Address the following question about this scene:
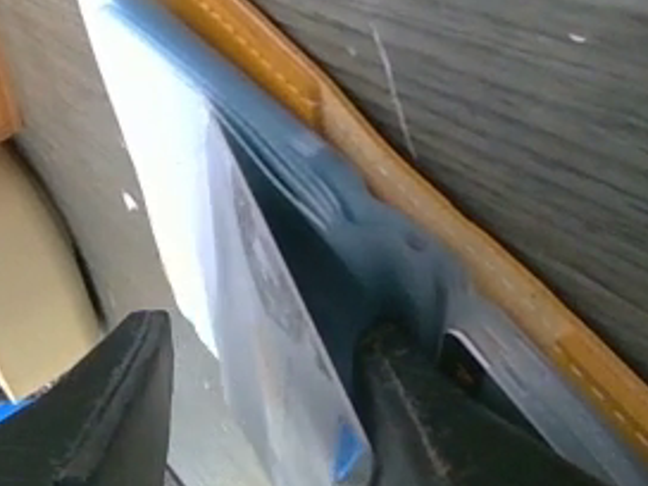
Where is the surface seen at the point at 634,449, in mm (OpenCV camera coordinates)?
(30, 20, 103)

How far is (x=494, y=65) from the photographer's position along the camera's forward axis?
0.098 m

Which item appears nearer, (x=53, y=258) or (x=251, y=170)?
(x=251, y=170)

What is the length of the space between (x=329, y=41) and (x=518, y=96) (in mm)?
34

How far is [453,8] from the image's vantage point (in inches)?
3.89

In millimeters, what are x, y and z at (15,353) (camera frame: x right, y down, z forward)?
(-112, 40, 371)

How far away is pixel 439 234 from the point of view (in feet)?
0.383

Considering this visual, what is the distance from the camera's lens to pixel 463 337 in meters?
0.120

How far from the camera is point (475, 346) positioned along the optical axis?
119 millimetres

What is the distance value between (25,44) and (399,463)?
202 mm

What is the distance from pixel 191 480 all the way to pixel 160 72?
0.299 m

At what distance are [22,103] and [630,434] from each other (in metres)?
0.255

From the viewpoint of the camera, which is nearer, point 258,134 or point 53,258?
point 258,134

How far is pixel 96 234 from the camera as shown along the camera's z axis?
323 millimetres

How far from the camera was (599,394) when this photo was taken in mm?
104

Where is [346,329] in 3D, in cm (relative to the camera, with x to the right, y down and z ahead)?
(0.3, 1.1, 13.9)

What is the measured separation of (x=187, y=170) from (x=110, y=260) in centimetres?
17.6

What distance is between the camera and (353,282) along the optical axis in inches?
5.22

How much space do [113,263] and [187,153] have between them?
0.569 feet

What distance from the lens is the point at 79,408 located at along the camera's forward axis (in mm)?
103
